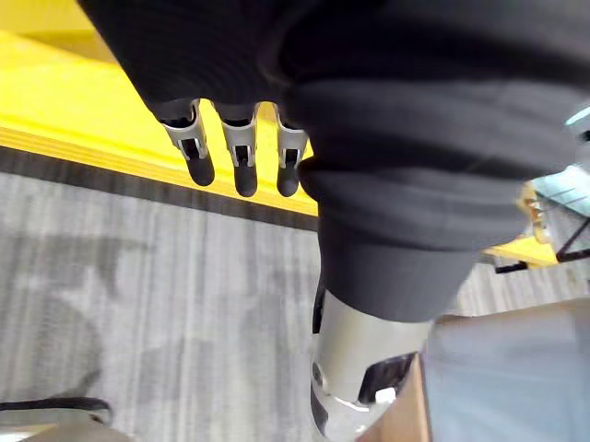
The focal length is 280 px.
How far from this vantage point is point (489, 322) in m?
0.543

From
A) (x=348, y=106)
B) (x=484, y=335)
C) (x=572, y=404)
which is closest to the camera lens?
(x=348, y=106)

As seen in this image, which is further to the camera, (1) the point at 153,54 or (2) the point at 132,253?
(2) the point at 132,253

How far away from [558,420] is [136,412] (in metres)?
0.674

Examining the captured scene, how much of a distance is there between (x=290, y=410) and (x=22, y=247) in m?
0.564

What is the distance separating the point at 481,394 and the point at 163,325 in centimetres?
62.4

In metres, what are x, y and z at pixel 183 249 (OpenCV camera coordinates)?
(-0.237, 0.037, 0.558)

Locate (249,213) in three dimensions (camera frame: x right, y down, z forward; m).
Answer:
(-0.124, -0.042, 0.661)

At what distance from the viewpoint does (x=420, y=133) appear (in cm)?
4.7

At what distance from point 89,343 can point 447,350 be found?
27.14 inches

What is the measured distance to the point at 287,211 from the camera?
0.721 meters

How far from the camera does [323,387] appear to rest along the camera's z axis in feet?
0.338

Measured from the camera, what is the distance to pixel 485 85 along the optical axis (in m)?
0.044

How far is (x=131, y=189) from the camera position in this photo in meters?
0.540

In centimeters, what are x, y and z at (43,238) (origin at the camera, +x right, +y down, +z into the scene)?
(-42.0, 1.2, 44.9)

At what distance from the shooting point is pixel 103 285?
18.63 inches

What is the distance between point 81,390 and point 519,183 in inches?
23.00

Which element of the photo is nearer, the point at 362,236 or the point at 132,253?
the point at 362,236

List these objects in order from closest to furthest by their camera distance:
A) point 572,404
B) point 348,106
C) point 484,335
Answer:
point 348,106, point 572,404, point 484,335

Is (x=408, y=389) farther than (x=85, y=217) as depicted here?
Yes

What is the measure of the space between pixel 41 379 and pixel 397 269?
1.859 feet

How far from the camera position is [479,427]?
1.735ft

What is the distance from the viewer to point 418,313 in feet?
0.226
